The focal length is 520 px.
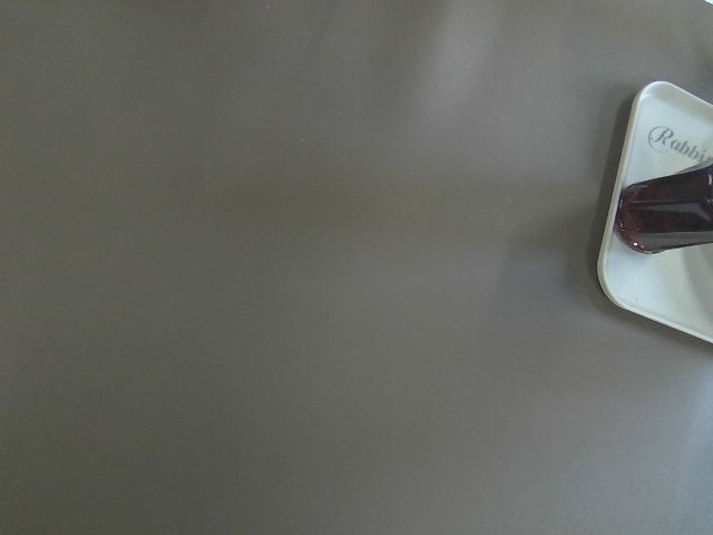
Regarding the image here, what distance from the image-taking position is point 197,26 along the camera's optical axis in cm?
38.5

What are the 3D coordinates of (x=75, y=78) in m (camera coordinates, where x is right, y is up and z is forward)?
(-0.195, 0.133, 0.358)

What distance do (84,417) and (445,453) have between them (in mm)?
256

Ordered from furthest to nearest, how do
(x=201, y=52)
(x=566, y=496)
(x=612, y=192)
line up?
(x=612, y=192) > (x=566, y=496) > (x=201, y=52)

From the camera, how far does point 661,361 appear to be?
0.46m

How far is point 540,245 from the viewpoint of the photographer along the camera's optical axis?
44.0 centimetres

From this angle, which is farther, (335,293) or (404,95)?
(404,95)

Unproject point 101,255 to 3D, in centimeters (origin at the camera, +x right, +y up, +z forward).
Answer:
(-17.2, 1.0, 35.0)

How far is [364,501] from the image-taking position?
377 millimetres

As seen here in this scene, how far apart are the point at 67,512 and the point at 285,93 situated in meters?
0.33

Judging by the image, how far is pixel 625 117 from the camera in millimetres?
481

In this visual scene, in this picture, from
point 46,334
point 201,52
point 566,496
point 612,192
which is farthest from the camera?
point 612,192

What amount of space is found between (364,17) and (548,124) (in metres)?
0.18

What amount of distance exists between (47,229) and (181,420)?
0.511ft

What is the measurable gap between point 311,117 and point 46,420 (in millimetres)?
279

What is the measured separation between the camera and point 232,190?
378mm

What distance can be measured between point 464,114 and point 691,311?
0.901 ft

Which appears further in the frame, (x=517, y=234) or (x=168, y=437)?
(x=517, y=234)

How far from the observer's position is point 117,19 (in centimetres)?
37.0

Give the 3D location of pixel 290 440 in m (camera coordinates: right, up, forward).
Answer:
(-0.047, -0.121, 0.368)

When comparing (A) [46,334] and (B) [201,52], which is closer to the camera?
(A) [46,334]

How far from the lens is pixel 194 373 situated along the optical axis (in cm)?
35.7

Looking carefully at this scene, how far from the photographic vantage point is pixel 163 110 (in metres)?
0.37
